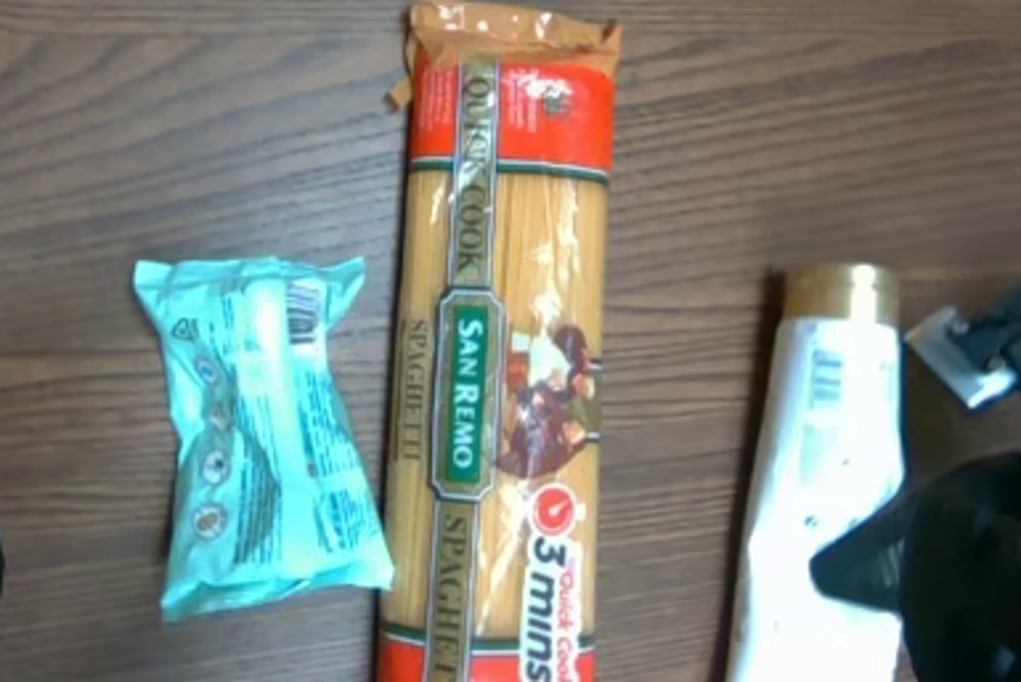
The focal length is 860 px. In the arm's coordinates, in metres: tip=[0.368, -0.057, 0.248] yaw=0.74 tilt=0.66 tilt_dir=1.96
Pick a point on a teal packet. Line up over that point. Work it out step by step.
Teal packet: pixel (277, 516)
Spot straight below the gripper: (265, 418)
Gap right in the picture ≈ 0.005 m
Gap up in the picture ≈ -0.033 m
Picture right, in the arm's axes = (cos(yaw), sin(yaw)) = (cos(0.74), sin(0.74)) = (0.738, 0.674)
Picture up, in the arm's axes = (-sin(yaw), cos(yaw)) = (-0.674, 0.738)
Move = gap right · picture right + gap up · picture up = 0.005 · (0.738, 0.674) + (-0.033) · (-0.674, 0.738) = (0.026, -0.021) m
Target = tip + move = (0.368, -0.057) + (0.026, -0.021) = (0.394, -0.078) m
Length of the move = √(0.026² + (-0.021)²) = 0.033 m
Already lined up (within 0.02 m)? 0.033 ≥ 0.02, so no
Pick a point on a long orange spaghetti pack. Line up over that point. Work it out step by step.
Long orange spaghetti pack: pixel (489, 609)
Spot straight below the gripper: (265, 418)
Gap right in the picture ≈ 0.082 m
Gap up in the picture ≈ -0.067 m
Picture right, in the arm's axes = (cos(yaw), sin(yaw)) = (cos(0.74), sin(0.74)) = (0.738, 0.674)
Picture up, in the arm's axes = (-sin(yaw), cos(yaw)) = (-0.674, 0.738)
Move = gap right · picture right + gap up · picture up = 0.082 · (0.738, 0.674) + (-0.067) · (-0.674, 0.738) = (0.106, 0.006) m
Target = tip + move = (0.368, -0.057) + (0.106, 0.006) = (0.474, -0.051) m
Length of the move = √(0.106² + 0.006²) = 0.106 m
Already lined up (within 0.02 m)? 0.106 ≥ 0.02, so no
